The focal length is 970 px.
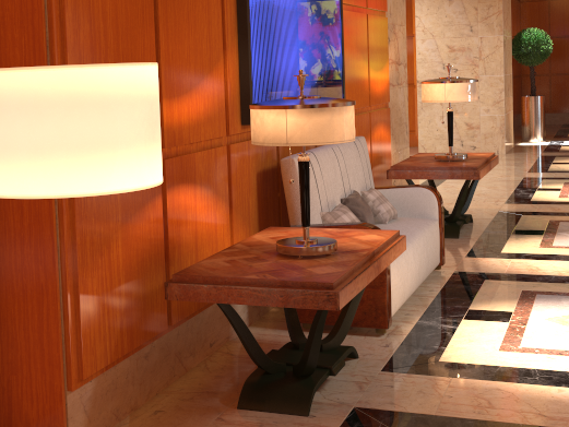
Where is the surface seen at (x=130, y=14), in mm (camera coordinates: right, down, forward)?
(-632, -819, 3908)

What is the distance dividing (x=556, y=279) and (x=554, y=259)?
65 cm

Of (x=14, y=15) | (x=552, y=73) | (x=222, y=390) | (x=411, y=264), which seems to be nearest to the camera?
(x=14, y=15)

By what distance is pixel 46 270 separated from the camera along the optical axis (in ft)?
11.5

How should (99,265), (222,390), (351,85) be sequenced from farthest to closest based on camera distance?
(351,85) > (222,390) > (99,265)

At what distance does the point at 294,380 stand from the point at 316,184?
1.57 metres

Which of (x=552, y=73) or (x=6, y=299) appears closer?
(x=6, y=299)

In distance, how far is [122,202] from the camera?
3.88 m

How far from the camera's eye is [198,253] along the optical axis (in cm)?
463

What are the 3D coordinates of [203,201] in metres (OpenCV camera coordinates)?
(-0.39, -0.06, 4.69)

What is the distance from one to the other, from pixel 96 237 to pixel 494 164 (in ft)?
18.0

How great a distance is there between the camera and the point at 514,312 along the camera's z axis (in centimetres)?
565

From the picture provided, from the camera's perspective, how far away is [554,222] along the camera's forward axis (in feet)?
28.6

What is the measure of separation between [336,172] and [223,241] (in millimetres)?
1225

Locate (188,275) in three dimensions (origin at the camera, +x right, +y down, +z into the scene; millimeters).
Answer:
(-389, 251, 3912)

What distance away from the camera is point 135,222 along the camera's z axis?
13.1ft

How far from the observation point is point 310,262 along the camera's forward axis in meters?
4.12

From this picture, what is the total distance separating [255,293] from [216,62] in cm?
149

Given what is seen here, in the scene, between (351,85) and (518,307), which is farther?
(351,85)

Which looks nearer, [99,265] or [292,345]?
[99,265]

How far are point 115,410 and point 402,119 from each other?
6.05 m

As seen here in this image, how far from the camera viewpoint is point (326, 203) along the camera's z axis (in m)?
5.61

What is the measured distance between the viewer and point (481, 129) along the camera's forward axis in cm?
1513
